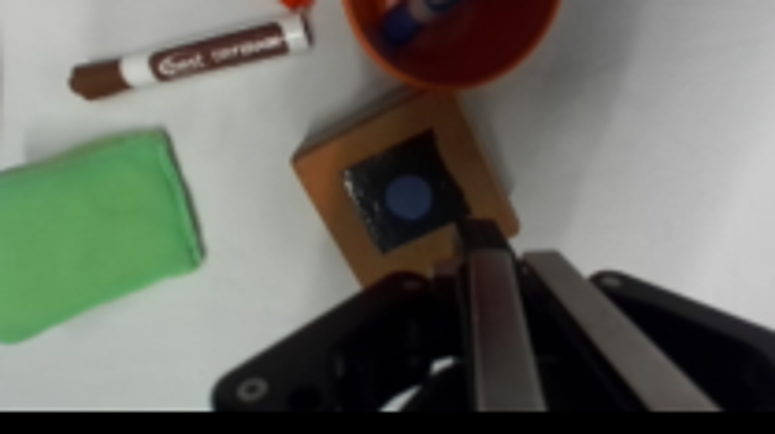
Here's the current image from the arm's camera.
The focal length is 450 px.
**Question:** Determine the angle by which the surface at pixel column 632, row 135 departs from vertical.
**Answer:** 90°

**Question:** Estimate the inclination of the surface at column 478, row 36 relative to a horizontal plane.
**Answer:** 77°

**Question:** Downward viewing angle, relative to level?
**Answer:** 71°

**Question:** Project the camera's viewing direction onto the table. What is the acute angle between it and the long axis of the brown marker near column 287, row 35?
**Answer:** 80°

